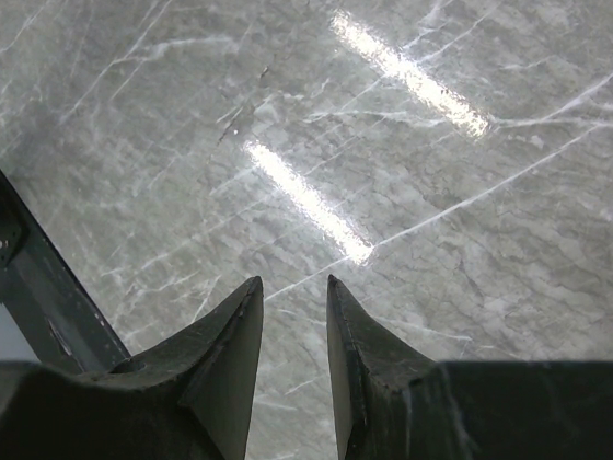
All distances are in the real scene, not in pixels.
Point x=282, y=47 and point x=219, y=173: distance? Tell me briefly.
Straight line: 11.8 centimeters.

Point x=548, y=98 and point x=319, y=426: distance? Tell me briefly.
Straight line: 28.8 centimeters.

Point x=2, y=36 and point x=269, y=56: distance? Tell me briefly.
Straight line: 39.9 centimeters.

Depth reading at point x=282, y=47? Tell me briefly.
Point x=282, y=47 sits about 34.5 centimeters away.

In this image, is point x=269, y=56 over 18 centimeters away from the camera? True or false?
True

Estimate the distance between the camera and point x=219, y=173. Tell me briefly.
About 38.0 centimeters from the camera.

